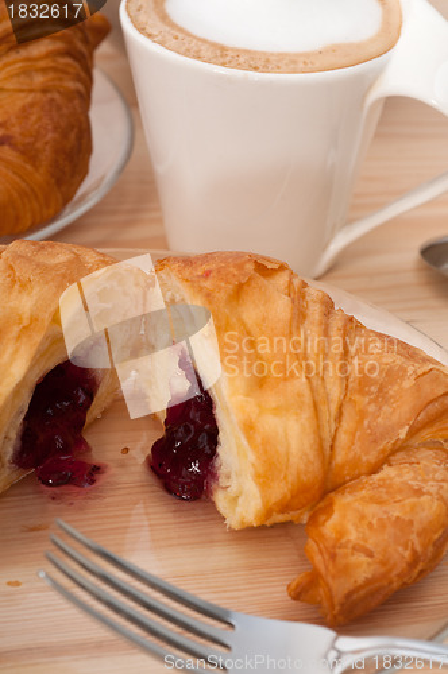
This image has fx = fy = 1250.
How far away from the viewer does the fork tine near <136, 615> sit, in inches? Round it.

12 in

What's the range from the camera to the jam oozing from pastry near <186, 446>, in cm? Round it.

35 cm

